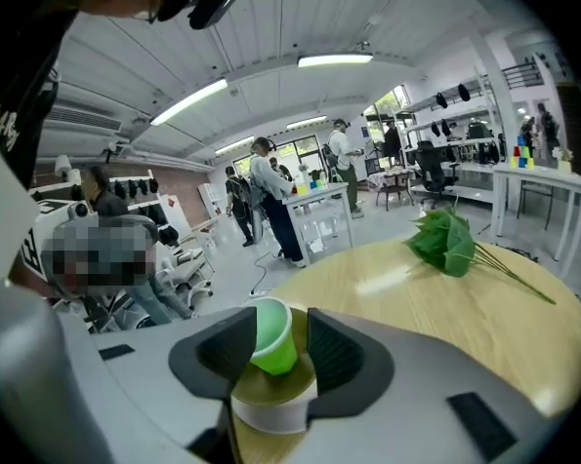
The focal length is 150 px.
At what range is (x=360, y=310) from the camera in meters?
0.196

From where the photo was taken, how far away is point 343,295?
236 millimetres

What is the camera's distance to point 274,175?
1441mm

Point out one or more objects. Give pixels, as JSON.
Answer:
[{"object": "leafy sprig", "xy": [443, 245]}, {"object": "green cup", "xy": [272, 340]}, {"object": "white bowl", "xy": [270, 414]}, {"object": "round table", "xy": [441, 315]}]

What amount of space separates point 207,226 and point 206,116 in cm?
249.0

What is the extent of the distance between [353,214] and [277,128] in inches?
145.60

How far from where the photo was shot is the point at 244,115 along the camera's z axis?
2.882 m

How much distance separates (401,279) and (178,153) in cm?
497.4

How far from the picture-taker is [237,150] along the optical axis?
4662 millimetres

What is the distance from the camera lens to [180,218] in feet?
7.645

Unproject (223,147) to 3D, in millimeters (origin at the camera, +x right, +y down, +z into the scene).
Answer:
(-1850, -2368, 3546)

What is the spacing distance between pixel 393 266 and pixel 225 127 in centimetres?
432.4

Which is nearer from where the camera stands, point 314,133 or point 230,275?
point 230,275

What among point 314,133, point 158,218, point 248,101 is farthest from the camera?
point 314,133

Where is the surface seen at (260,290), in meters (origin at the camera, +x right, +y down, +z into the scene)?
(-0.325, 0.641, 1.501)

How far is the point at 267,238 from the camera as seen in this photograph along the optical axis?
3.017 meters

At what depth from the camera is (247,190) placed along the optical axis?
1.597 metres
